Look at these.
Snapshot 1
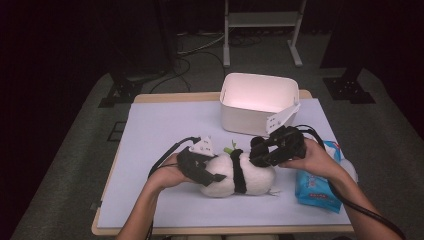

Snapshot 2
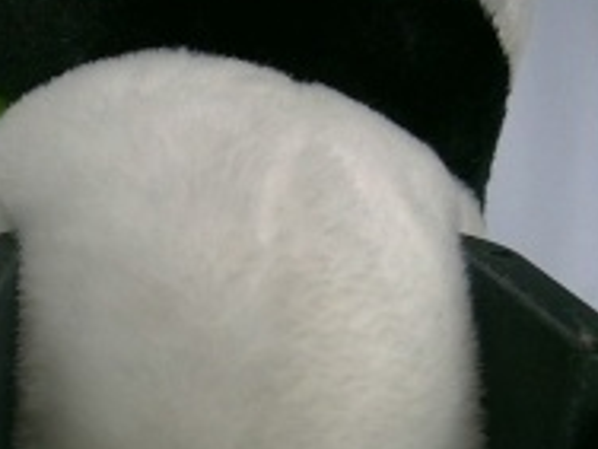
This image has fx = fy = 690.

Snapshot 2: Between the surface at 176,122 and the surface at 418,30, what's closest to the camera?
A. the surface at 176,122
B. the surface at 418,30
A.
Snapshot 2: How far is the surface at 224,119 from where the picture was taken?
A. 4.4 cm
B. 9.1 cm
B.
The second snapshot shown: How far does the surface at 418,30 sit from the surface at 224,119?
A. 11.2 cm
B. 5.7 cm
B.
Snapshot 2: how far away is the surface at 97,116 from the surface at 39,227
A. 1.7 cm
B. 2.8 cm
A.
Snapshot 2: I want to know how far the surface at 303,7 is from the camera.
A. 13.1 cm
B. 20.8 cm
A.
